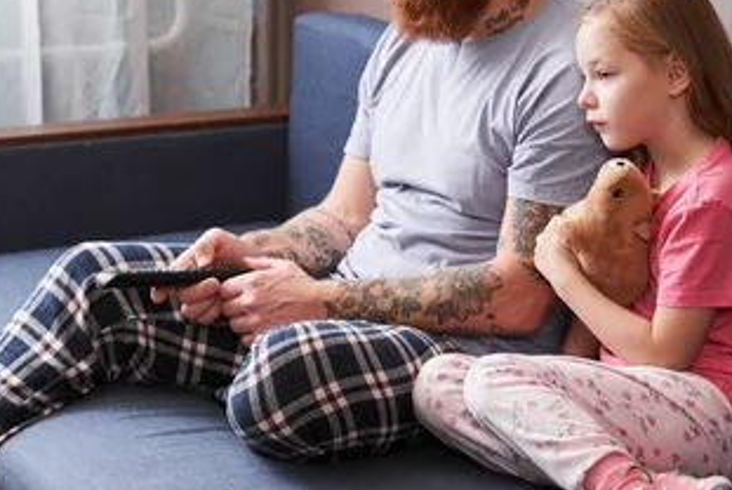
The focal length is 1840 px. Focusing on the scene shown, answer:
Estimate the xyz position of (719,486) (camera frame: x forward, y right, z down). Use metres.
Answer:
(1.95, 0.37, 0.25)

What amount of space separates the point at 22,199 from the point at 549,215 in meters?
1.13

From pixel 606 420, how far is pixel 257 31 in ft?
6.11

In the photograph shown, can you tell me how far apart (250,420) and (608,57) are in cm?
60

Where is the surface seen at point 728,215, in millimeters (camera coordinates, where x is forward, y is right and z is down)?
(2096, 409, -33)

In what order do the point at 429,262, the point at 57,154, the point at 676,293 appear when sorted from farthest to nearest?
1. the point at 57,154
2. the point at 429,262
3. the point at 676,293

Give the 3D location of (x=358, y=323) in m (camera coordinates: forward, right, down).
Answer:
(2.24, -0.01, 0.10)

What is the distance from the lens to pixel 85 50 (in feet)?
11.6

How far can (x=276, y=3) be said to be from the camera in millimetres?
3780

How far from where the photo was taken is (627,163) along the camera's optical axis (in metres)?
2.17

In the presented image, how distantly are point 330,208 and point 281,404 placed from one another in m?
0.67

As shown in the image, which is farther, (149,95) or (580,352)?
(149,95)

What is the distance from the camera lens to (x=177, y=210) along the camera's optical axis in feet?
10.6

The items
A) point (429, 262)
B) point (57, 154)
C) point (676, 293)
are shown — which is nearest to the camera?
point (676, 293)

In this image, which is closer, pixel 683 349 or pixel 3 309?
pixel 683 349

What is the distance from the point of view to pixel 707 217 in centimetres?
209

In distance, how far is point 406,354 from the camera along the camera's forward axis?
7.24 feet

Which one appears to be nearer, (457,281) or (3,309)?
(457,281)

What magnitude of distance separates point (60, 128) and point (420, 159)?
2.87ft

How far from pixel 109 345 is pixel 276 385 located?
0.36 m

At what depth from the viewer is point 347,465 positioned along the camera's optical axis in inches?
85.1

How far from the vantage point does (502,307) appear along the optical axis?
7.56ft

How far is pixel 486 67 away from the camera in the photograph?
244 centimetres
